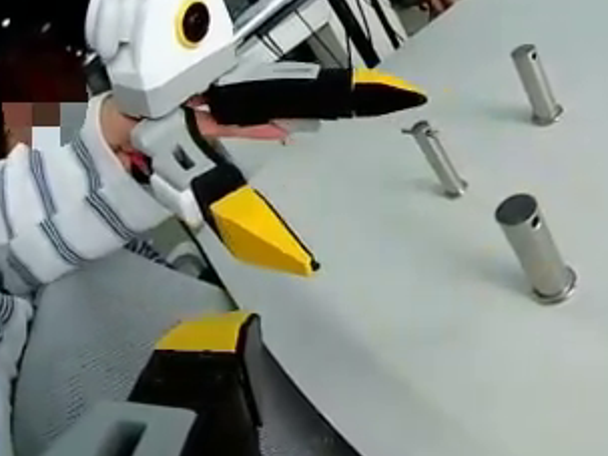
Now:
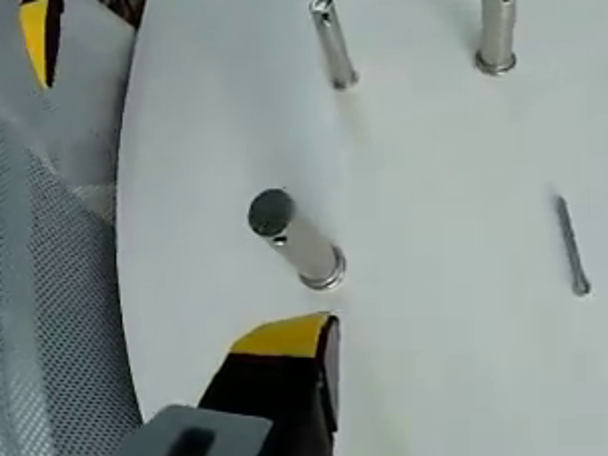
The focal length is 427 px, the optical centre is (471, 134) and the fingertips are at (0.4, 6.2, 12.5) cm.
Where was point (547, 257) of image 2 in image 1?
out of view
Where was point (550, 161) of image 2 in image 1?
out of view
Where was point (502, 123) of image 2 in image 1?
[586, 140]
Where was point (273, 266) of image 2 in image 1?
[517, 315]
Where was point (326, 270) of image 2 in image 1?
[562, 281]
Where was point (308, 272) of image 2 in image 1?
[550, 288]
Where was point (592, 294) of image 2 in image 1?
out of view
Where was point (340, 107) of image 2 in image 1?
[467, 206]
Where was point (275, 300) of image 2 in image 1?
[540, 332]
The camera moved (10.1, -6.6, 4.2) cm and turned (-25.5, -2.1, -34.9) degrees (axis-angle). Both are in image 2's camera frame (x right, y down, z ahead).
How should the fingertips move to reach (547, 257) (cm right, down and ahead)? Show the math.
Match in image 1: out of view, so can't triangulate
Depth ≈ 19.8 cm
Right of the camera ≈ 3.7 cm
Down from the camera ≈ 6.0 cm
Offset = (right, down, depth) − fingertips = (3.7, 6.0, 19.8) − (0.4, 6.2, 12.5) = (3.3, -0.2, 7.3) cm
Between the fingers? no
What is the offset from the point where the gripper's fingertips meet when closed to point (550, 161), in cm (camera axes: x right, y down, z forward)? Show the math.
Match in image 1: out of view, so can't triangulate
Depth ≈ 23.1 cm
Right of the camera = (x − centre x) × depth ÷ focal length = (550 − 471) × 23.1 ÷ 427 = 4.3 cm
Down from the camera = (y − centre y) × depth ÷ focal length = (161 − 134) × 23.1 ÷ 427 = 1.5 cm
Offset = (right, down, depth) − fingertips = (4.3, 1.5, 23.1) − (0.4, 6.2, 12.5) = (3.9, -4.7, 10.6) cm
Between the fingers? no
